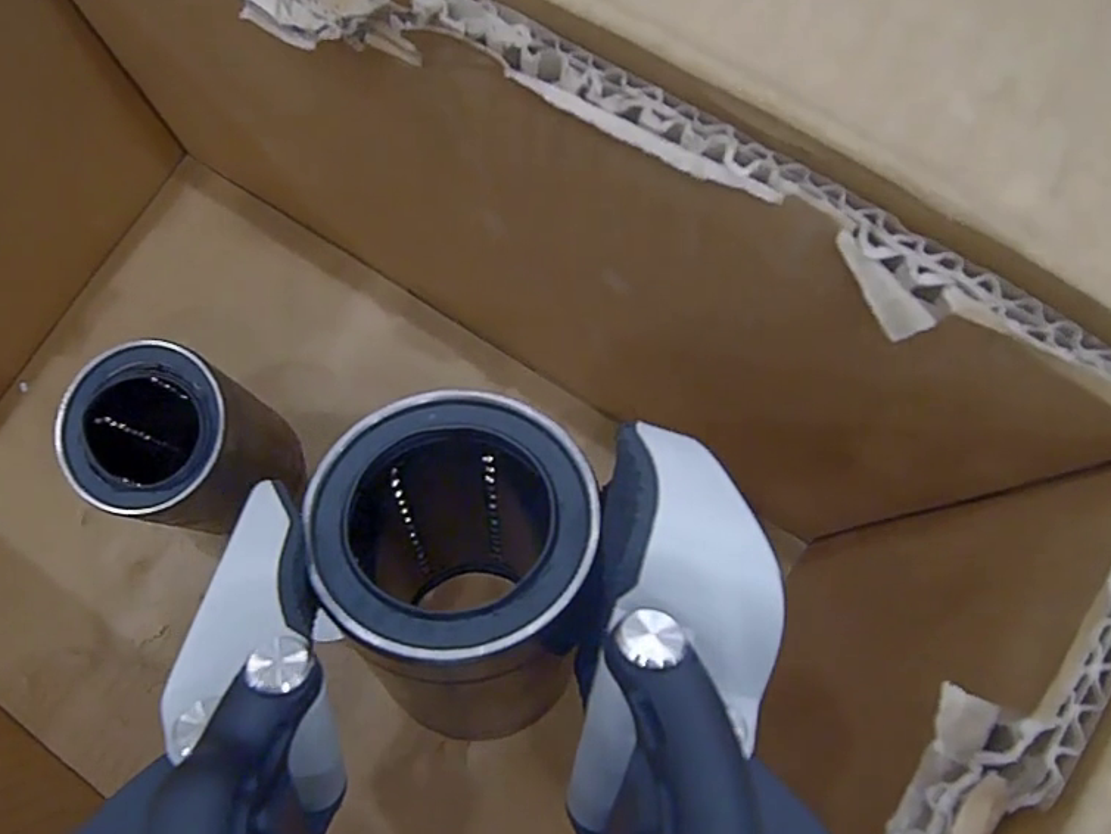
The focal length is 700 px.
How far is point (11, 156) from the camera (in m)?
0.221
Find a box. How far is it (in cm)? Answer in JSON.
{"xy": [596, 183], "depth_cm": 13.0}
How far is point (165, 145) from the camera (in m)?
0.273
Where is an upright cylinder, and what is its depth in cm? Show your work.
Position in the image: (457, 652)
Endpoints: (355, 644), (587, 461)
Apparent size = √((587 − 355)² + (644 − 461)²) = 295 px
Actual size ≈ 4.7 cm
Distance = focal length × actual size / apparent size = 700 × 4.7 / 295 = 11.2 cm
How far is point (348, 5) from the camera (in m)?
0.129
